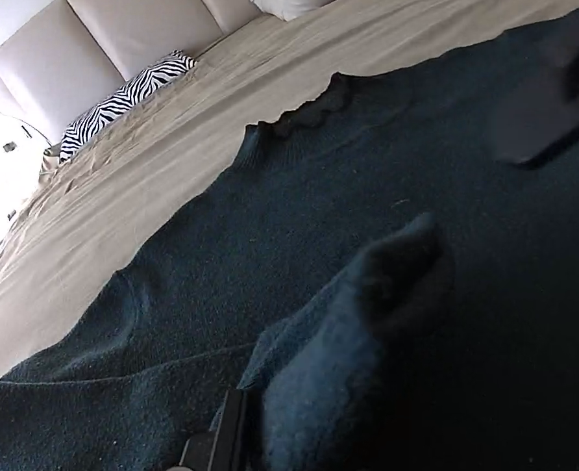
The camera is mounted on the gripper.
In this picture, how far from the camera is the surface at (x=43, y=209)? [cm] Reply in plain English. The distance from the camera to the surface at (x=43, y=209) is 72.2 cm.
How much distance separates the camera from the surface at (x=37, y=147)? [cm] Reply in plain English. Measured from the camera, the surface at (x=37, y=147) is 160.9 cm away.
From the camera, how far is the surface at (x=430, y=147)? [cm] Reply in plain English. From the lens, the surface at (x=430, y=147) is about 19.9 cm away.
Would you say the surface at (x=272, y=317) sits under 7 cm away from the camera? No
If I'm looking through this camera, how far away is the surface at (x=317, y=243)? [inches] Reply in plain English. Looking through the camera, the surface at (x=317, y=243) is about 7.1 in away.
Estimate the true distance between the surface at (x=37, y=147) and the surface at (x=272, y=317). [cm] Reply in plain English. Straight-line distance, the surface at (x=37, y=147) to the surface at (x=272, y=317): 194.0 cm.
